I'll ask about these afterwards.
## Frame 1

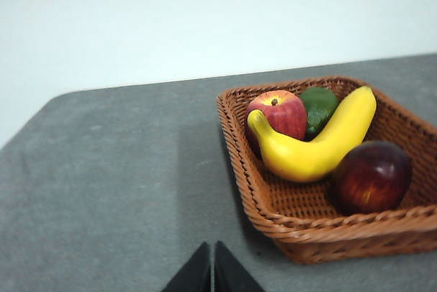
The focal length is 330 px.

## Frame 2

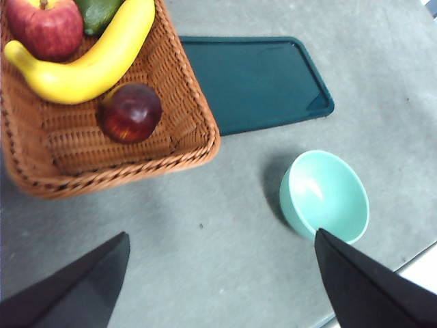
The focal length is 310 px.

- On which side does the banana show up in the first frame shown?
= right
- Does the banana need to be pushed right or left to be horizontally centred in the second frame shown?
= right
